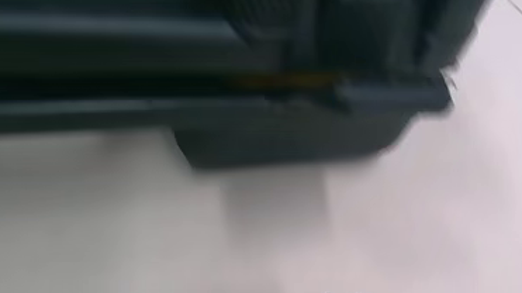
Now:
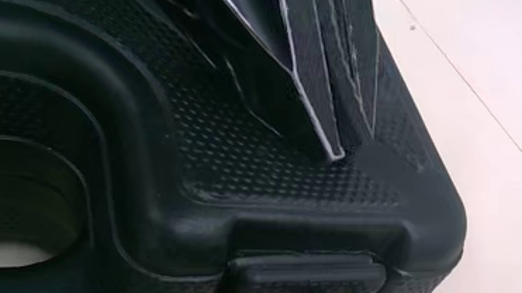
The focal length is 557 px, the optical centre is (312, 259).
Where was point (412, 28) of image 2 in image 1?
out of view
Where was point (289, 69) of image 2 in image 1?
out of view
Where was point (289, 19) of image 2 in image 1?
out of view
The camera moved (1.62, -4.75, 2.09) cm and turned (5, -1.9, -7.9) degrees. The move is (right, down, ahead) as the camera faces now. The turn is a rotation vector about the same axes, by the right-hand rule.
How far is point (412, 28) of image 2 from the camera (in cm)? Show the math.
Match in image 1: out of view, so can't triangulate
Depth ≈ 26.9 cm
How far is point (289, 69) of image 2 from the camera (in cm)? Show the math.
Match in image 1: out of view, so can't triangulate
Depth ≈ 8.8 cm
